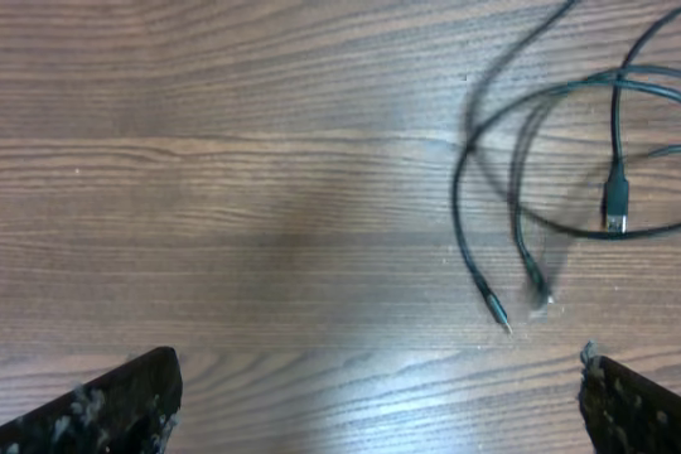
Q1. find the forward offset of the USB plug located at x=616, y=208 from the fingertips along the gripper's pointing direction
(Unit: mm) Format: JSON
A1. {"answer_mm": 199}

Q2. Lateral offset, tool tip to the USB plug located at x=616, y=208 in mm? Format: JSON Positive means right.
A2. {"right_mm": 165}

